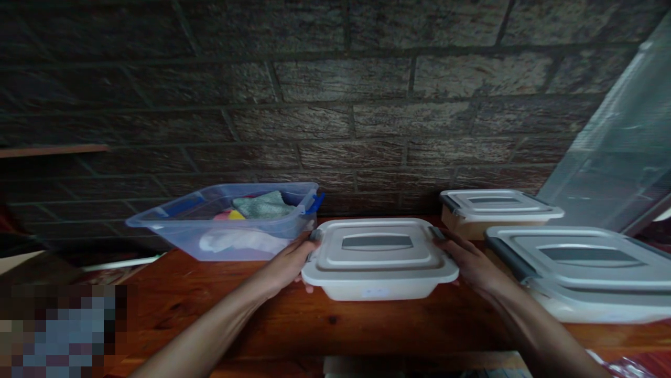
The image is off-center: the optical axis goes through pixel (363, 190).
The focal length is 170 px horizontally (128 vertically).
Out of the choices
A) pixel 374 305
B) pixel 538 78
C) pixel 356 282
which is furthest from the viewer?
pixel 538 78

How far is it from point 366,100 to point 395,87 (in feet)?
0.247

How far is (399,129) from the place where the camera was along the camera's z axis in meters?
0.438

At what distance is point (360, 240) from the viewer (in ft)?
0.995

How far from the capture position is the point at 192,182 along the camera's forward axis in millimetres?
539

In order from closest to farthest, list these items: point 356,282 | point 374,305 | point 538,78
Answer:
point 356,282
point 374,305
point 538,78

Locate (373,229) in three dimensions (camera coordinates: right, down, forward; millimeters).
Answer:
(20, 104, 333)

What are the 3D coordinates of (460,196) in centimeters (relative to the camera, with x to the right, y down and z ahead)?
(27.5, 2.4, 46.8)

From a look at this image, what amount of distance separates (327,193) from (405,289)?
15.72 inches

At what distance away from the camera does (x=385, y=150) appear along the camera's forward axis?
472 mm

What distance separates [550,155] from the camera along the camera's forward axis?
1.591 ft

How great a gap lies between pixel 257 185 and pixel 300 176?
0.436ft

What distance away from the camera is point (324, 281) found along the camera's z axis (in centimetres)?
24.4

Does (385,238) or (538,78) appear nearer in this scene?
(385,238)

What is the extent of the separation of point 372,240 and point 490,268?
174mm

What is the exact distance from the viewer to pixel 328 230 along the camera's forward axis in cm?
33.6

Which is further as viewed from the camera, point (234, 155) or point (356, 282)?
point (234, 155)

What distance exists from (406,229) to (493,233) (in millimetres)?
161

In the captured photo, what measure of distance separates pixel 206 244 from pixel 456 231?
632 millimetres

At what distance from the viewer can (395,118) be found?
42.2 cm

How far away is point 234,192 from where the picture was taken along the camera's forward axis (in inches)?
20.10

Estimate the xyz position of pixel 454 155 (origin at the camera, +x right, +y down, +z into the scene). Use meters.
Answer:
(0.264, -0.133, 0.483)
